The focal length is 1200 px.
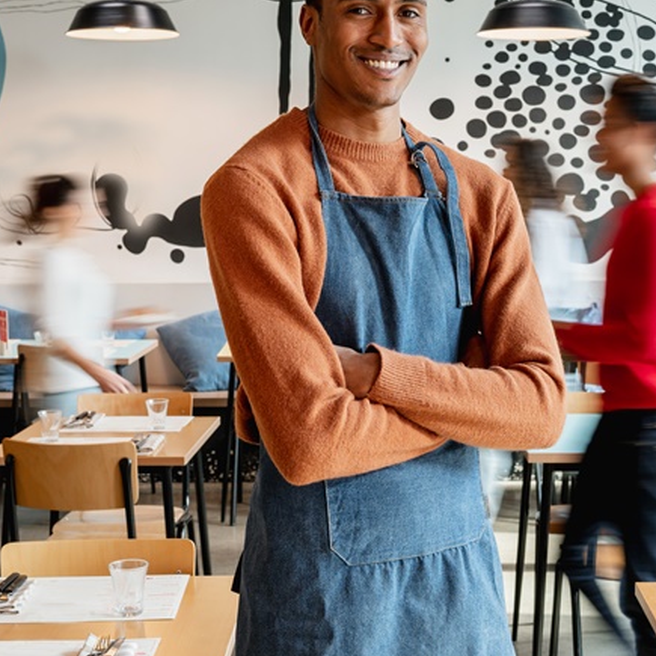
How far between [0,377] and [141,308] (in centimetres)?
92

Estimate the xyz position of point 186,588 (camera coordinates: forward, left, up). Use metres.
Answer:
(2.49, 0.29, -0.53)

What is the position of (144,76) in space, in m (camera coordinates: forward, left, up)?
(7.21, 1.11, 1.52)

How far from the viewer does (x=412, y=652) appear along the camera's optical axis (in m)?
1.54

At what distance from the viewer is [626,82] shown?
3.26 meters

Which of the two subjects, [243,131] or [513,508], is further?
[243,131]

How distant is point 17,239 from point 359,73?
6.08 metres

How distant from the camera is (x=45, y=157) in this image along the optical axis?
23.7 ft

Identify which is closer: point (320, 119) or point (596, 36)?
point (320, 119)

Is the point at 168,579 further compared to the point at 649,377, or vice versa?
the point at 649,377

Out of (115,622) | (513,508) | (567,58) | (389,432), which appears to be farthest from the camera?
(567,58)

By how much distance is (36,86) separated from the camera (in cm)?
720

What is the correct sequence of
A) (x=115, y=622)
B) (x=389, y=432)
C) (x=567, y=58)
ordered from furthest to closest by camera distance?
(x=567, y=58) → (x=115, y=622) → (x=389, y=432)

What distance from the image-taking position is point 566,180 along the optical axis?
23.7 ft

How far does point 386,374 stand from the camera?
1.47 meters

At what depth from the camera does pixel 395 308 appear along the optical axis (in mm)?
1541

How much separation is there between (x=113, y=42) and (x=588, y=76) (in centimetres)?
287

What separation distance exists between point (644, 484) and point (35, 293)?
8.42 feet

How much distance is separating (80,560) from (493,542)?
1.23m

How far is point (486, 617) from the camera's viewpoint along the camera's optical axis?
1578mm

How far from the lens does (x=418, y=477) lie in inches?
60.8

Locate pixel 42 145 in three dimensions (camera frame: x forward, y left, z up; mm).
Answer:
(7220, 1715, 1099)

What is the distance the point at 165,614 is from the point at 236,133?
521cm
